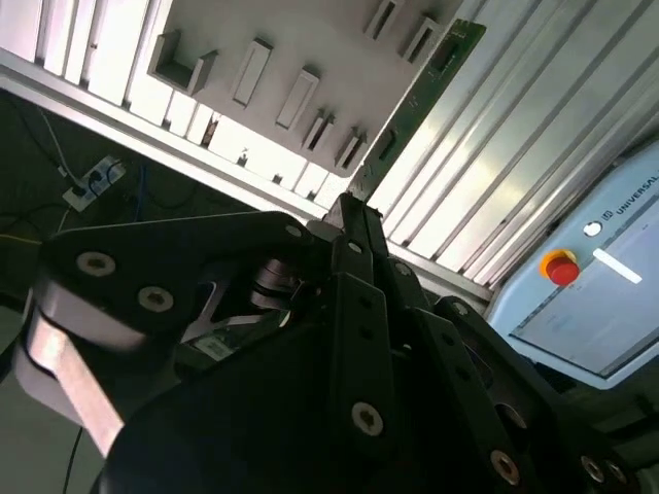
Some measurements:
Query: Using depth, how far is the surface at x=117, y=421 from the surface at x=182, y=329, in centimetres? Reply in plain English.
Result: A straight line from the surface at x=117, y=421 to the surface at x=182, y=329 would be 1.7cm long.
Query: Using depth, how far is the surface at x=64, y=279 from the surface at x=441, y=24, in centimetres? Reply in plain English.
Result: A straight line from the surface at x=64, y=279 to the surface at x=441, y=24 would be 35.9cm long.
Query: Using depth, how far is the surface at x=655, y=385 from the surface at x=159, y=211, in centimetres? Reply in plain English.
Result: A straight line from the surface at x=655, y=385 to the surface at x=159, y=211 would be 217.0cm long.
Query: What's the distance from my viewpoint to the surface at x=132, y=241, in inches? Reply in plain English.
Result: The camera is separated from the surface at x=132, y=241 by 3.3in.
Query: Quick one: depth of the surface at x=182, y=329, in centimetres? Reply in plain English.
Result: The distance between the lens and the surface at x=182, y=329 is 7.3cm.
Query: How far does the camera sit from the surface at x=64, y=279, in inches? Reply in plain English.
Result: In this image, the depth of the surface at x=64, y=279 is roughly 2.7in.
